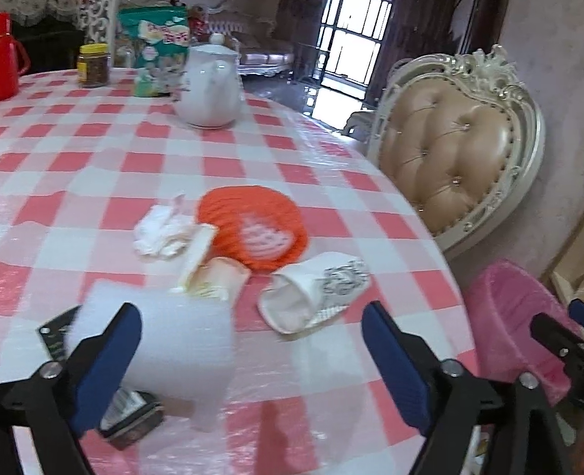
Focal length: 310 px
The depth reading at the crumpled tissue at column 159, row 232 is 24.3 centimetres.
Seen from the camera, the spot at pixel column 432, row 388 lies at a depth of 6.7 centimetres.
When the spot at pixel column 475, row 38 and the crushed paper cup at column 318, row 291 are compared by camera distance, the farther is the spot at pixel column 475, row 38.
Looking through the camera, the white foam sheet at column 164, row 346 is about 12.6 centimetres away.
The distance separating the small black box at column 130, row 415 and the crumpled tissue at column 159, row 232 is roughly 16.0 centimetres.
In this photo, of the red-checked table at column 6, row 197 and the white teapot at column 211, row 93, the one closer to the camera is the red-checked table.
